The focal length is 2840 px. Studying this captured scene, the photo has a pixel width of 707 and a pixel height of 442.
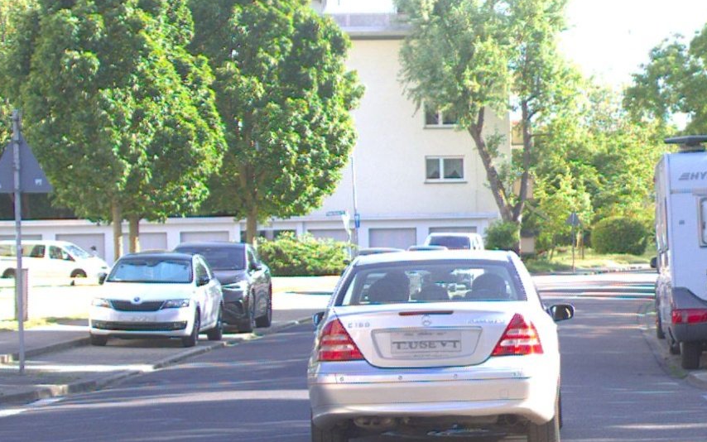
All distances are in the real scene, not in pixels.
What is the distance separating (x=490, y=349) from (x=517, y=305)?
66 centimetres

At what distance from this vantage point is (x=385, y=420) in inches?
708

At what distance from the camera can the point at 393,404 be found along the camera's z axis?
17.9 metres

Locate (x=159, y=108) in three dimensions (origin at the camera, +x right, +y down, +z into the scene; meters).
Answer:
(-4.93, -2.85, 72.59)

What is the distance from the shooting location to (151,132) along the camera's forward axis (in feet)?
238

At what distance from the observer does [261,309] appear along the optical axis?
5057 cm

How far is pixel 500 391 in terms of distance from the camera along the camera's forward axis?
17879 millimetres

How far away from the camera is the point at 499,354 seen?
58.9 ft

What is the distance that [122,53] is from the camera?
72829 mm

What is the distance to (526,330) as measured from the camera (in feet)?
59.1

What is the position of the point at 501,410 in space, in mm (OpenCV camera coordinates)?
(934, 1186, 17903)

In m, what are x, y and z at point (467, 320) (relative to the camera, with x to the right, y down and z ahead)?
(0.72, 0.63, 18.00)

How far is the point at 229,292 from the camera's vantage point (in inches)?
1802
